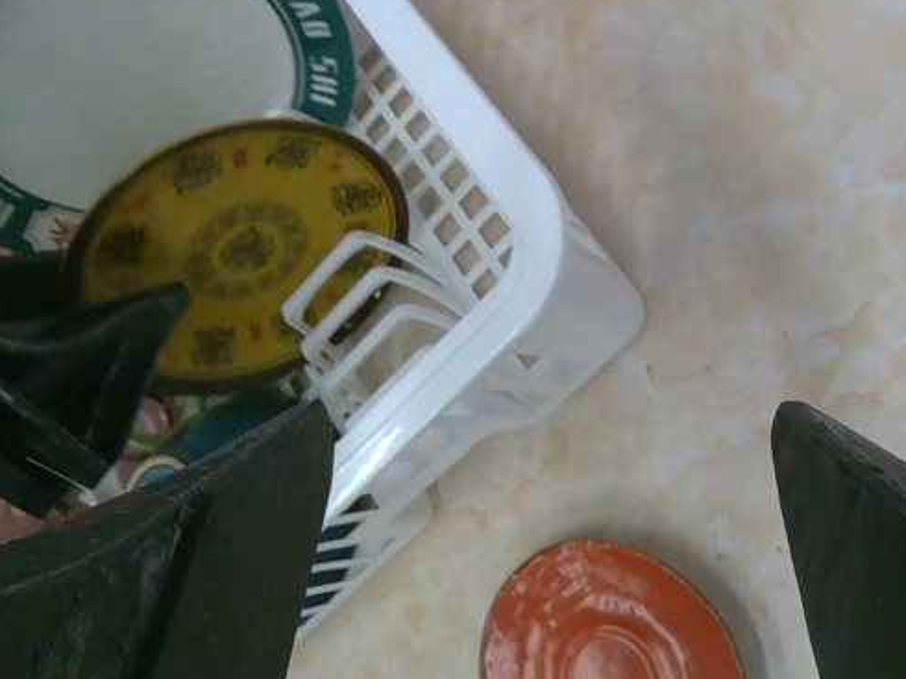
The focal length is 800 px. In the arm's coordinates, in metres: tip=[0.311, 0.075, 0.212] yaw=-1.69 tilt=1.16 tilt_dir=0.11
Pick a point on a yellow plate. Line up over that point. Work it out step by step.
Yellow plate: at (228, 217)
Going straight down, the gripper lands at: (793, 461)
Gap right in the image ~ -0.218 m
Gap up in the image ~ 0.107 m
Image right, in the arm's axes = (cos(yaw), sin(yaw)) = (cos(-1.69), sin(-1.69)) = (-0.119, -0.993)
Image up, in the arm's axes = (-sin(yaw), cos(yaw)) = (0.993, -0.119)
Move = gap right * image right + gap up * image up = -0.218 * (-0.119, -0.993) + 0.107 * (0.993, -0.119) = (0.132, 0.204) m
New position = tip + move = (0.311, 0.075) + (0.132, 0.204) = (0.443, 0.279) m
Length of the move = sqrt(0.132**2 + 0.204**2) = 0.243 m
Already lined up (within 0.02 m)? 0.243 >= 0.02, so no
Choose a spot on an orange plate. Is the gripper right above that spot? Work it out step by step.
Orange plate: at (609, 652)
Going straight down, the gripper lands at: (793, 461)
Gap right in the image ~ -0.076 m
Gap up in the image ~ -0.077 m
Image right, in the arm's axes = (cos(yaw), sin(yaw)) = (cos(-1.69), sin(-1.69)) = (-0.119, -0.993)
Image up, in the arm's axes = (-sin(yaw), cos(yaw)) = (0.993, -0.119)
Move = gap right * image right + gap up * image up = -0.076 * (-0.119, -0.993) + (-0.077) * (0.993, -0.119) = (-0.067, 0.085) m
New position = tip + move = (0.311, 0.075) + (-0.067, 0.085) = (0.244, 0.160) m
Length of the move = sqrt((-0.067)**2 + 0.085**2) = 0.108 m
Lined up (within 0.02 m)? 0.108 >= 0.02, so no
